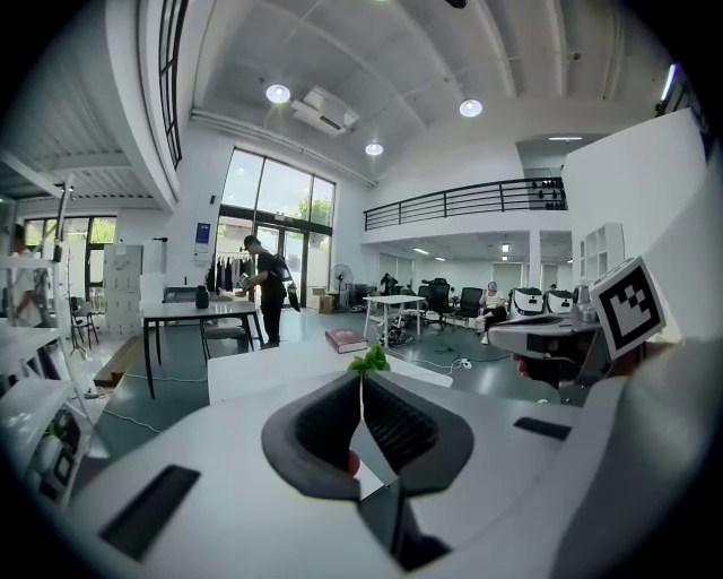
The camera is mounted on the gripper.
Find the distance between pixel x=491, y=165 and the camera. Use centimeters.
335.9

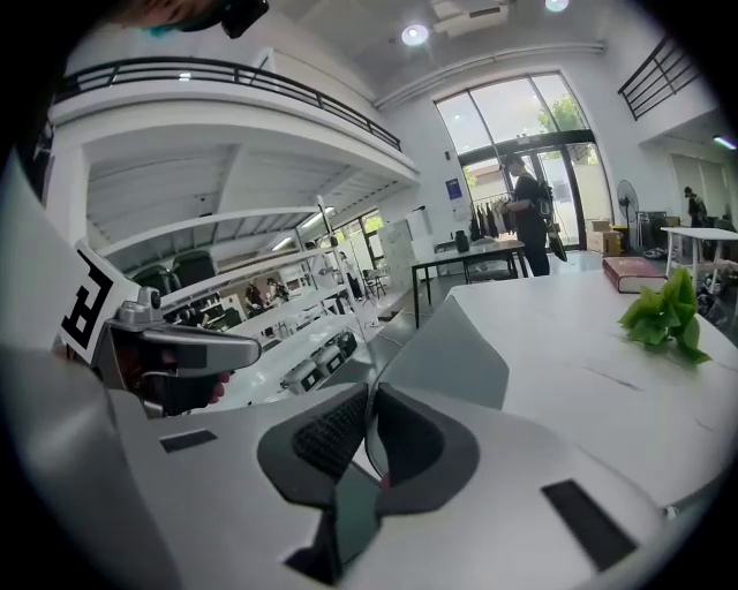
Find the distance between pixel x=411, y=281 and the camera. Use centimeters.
467.6

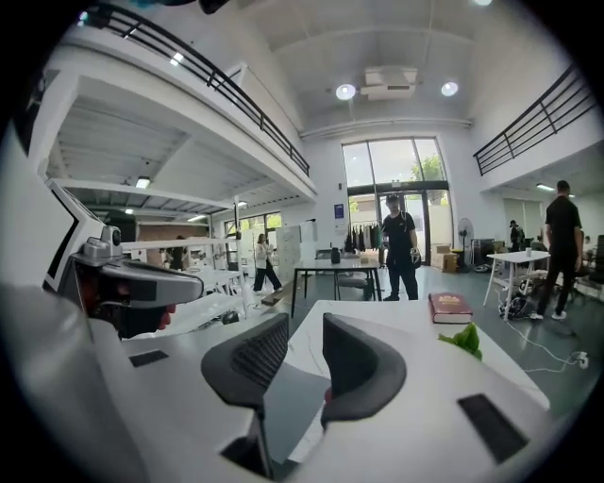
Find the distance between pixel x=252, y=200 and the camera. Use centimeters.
471.6

